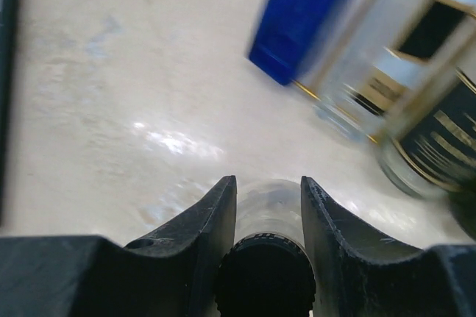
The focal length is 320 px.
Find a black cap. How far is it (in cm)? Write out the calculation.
Position in the image: (265, 287)
Edge pixels: (218, 275), (313, 275)
Size in pixels = 313 − 218 = 95 px
Real size ≈ 2.8 cm
Distance from the camera = focal length × real size / size in pixels = 320 × 2.8 / 95 = 9.4 cm
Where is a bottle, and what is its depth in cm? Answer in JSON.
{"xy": [466, 133], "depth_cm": 23.3}
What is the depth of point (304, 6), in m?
0.27
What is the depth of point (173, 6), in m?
0.39
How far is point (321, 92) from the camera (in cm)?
32.3
